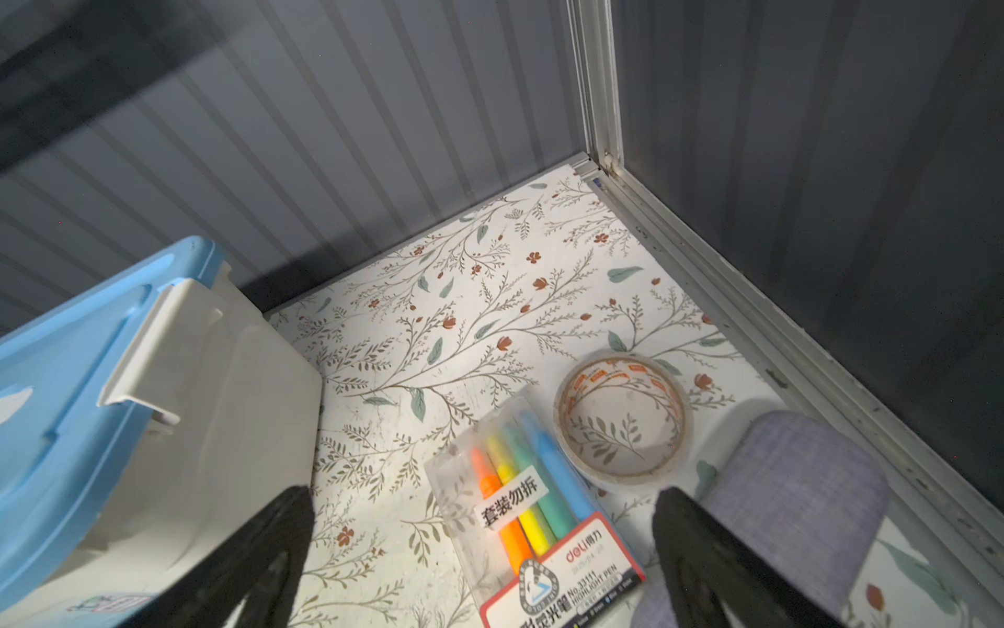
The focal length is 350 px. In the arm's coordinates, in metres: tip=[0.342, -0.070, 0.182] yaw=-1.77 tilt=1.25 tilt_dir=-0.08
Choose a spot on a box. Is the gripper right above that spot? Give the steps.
Box: at (549, 563)
Spot straight below the gripper: (570, 587)
Error right in the picture ≈ -0.011 m
Error up in the picture ≈ 0.012 m
Picture right, in the arm's axes = (cos(yaw), sin(yaw)) = (cos(-1.77), sin(-1.77)) = (-0.198, -0.980)
Picture up, in the arm's axes = (-sin(yaw), cos(yaw)) = (0.980, -0.198)
Move = error right × picture right + error up × picture up = -0.011 × (-0.198, -0.980) + 0.012 × (0.980, -0.198) = (0.014, 0.008) m
New position = tip + move = (0.342, -0.070) + (0.014, 0.008) = (0.356, -0.062) m
Distance to move = √(0.014² + 0.008²) = 0.016 m
Lined up (within 0.02 m)? 0.016 < 0.02, so yes
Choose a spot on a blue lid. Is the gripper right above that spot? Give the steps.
Blue lid: at (68, 443)
Spot straight below the gripper: (570, 587)
Error right in the picture ≈ -0.221 m
Error up in the picture ≈ 0.049 m
Picture right, in the arm's axes = (cos(yaw), sin(yaw)) = (cos(-1.77), sin(-1.77)) = (-0.198, -0.980)
Picture up, in the arm's axes = (-sin(yaw), cos(yaw)) = (0.980, -0.198)
Move = error right × picture right + error up × picture up = -0.221 × (-0.198, -0.980) + 0.049 × (0.980, -0.198) = (0.092, 0.207) m
New position = tip + move = (0.342, -0.070) + (0.092, 0.207) = (0.434, 0.137) m
Distance to move = √(0.092² + 0.207²) = 0.227 m
Lined up (within 0.02 m)? 0.227 ≥ 0.02, so no
